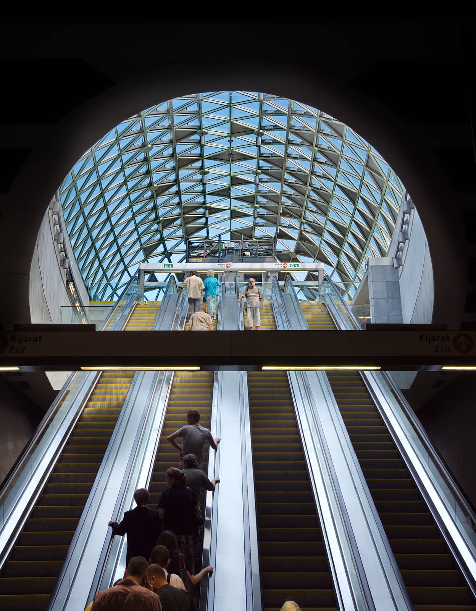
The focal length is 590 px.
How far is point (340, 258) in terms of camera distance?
46312mm

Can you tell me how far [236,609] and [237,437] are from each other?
3.90 m

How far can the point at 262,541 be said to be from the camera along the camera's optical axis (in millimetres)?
8594

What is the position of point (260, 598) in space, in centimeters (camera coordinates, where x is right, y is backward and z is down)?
(26, -670, 334)

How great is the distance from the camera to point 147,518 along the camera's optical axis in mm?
6723

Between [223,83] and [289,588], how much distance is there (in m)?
7.75

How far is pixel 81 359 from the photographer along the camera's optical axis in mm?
8352

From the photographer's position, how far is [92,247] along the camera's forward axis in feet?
132

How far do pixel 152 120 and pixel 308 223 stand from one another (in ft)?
55.1

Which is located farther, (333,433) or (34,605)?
(333,433)

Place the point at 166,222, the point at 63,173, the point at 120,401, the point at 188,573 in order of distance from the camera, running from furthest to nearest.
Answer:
the point at 166,222 > the point at 120,401 > the point at 63,173 > the point at 188,573

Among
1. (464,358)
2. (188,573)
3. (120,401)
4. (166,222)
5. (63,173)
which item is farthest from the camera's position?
(166,222)

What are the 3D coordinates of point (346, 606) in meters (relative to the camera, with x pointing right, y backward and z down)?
(1.25, -6.78, 3.47)

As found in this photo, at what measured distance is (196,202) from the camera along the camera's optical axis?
149 feet

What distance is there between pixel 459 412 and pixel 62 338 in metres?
10.1

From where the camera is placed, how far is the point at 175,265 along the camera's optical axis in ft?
103

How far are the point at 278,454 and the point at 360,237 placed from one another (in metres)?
30.8

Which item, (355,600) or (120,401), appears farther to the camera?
(120,401)

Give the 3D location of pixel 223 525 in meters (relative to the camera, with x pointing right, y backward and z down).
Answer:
(-0.20, -8.12, 3.05)

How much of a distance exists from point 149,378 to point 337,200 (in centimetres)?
2912

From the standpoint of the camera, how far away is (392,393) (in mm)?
11977

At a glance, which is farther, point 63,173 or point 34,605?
point 63,173

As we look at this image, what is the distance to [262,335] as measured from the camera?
859 centimetres
